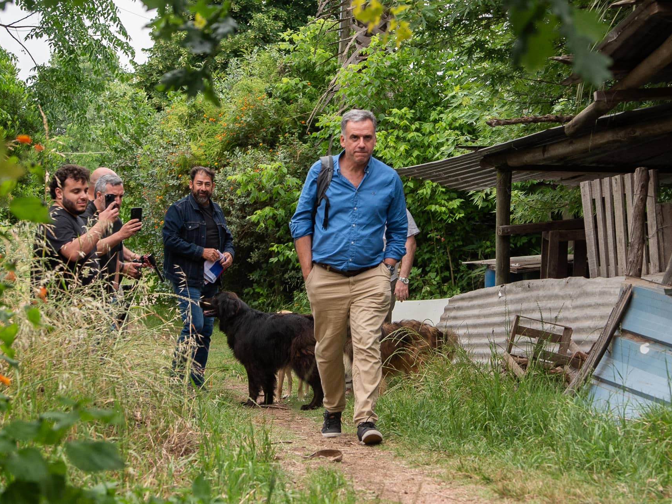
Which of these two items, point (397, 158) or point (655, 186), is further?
point (397, 158)

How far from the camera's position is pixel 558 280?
7.13 metres

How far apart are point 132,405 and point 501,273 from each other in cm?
598

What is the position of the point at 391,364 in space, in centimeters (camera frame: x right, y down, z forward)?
(55, 113, 734)

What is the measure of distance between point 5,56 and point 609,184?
10.2 metres

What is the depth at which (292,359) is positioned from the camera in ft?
22.2

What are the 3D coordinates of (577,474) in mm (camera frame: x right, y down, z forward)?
(1187, 1094, 3608)

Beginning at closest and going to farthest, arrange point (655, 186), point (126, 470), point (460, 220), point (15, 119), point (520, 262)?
point (126, 470) < point (655, 186) < point (520, 262) < point (460, 220) < point (15, 119)

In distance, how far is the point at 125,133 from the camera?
18.2 metres

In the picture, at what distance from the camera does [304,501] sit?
321cm

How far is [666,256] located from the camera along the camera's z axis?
6358mm

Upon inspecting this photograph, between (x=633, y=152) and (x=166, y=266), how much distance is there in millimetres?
5059

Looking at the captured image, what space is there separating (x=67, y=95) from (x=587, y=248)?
9043mm

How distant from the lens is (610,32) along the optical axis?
510 cm

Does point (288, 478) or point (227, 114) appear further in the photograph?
point (227, 114)

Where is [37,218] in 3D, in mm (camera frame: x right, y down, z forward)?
(-724, -82, 1765)

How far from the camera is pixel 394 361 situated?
7493 millimetres

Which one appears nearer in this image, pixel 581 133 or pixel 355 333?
pixel 355 333

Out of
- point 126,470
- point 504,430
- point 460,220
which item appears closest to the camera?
point 126,470

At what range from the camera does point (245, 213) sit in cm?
1556

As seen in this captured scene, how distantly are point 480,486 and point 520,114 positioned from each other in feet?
28.0

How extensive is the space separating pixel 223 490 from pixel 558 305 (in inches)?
177

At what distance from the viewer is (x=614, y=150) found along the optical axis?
781 centimetres
